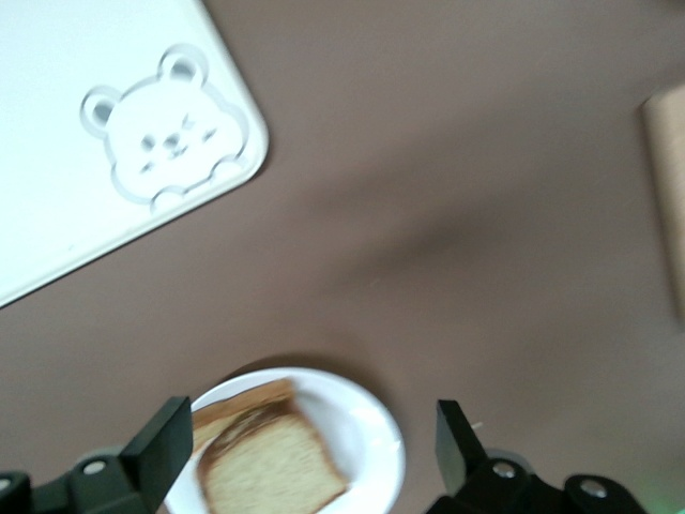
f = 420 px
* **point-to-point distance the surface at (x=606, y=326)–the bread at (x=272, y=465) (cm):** 35
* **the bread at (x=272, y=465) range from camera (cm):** 35
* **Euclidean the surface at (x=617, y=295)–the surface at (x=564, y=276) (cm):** 6
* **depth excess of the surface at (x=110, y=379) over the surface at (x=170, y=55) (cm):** 7
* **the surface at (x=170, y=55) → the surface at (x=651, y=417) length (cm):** 59
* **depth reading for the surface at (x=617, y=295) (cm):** 41
